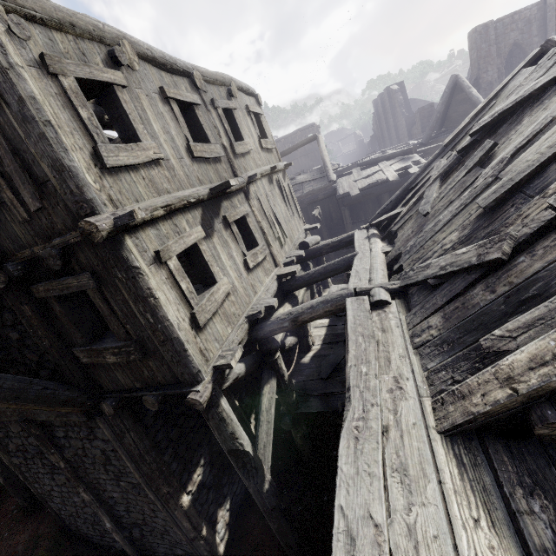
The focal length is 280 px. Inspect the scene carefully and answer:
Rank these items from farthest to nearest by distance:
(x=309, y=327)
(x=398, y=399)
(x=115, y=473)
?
(x=309, y=327)
(x=115, y=473)
(x=398, y=399)

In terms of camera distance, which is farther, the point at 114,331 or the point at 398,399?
the point at 114,331

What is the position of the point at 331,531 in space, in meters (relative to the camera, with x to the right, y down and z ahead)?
(1.25, 5.92, 6.50)

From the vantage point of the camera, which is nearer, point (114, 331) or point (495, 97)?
point (114, 331)

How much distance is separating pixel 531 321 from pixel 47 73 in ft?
19.9

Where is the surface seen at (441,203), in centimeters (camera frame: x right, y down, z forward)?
(327, -148, 555)

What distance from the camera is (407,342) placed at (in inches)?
148

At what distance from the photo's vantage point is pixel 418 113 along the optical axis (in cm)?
2441

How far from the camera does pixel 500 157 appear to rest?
183 inches

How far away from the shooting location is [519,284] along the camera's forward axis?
9.27ft

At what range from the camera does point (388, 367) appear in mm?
3479

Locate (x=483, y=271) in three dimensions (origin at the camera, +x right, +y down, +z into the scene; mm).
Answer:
(2419, -77, 3273)

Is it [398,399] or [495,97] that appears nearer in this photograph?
[398,399]

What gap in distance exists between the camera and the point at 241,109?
29.2 feet

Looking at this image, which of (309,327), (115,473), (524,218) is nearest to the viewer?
(524,218)

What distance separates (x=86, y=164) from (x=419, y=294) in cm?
508

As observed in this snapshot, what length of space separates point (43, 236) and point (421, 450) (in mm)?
5298

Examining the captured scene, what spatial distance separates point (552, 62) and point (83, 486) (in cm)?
1337

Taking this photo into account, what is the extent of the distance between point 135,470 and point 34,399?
2.44m

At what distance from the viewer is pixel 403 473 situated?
2.37m

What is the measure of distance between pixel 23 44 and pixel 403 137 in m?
36.3

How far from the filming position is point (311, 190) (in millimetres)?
18266

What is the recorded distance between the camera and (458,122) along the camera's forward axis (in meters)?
19.4
